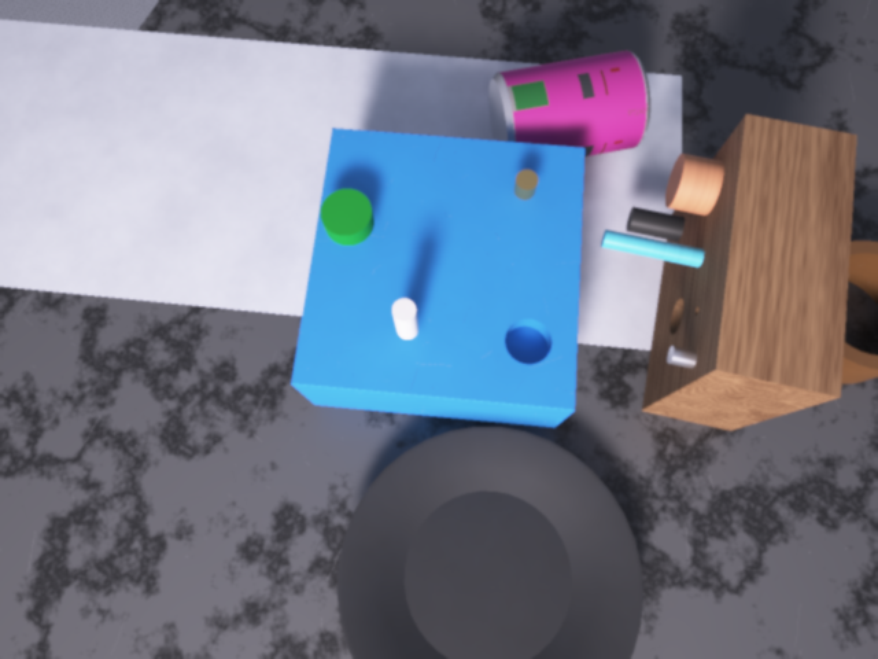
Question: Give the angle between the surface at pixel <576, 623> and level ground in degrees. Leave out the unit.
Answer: 22

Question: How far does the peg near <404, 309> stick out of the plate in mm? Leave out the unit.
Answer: 40

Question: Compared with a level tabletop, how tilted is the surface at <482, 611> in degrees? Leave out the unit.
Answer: 0

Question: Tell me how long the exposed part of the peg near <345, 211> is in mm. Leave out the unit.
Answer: 17

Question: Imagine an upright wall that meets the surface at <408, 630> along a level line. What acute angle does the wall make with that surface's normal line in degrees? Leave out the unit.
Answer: 21

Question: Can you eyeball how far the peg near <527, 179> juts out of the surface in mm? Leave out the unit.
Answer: 15

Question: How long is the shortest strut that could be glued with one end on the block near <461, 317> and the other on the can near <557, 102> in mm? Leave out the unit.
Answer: 8

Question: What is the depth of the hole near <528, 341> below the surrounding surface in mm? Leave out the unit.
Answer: 17

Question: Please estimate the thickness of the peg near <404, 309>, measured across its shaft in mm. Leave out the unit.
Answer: 14

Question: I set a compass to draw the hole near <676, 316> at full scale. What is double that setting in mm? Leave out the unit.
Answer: 26

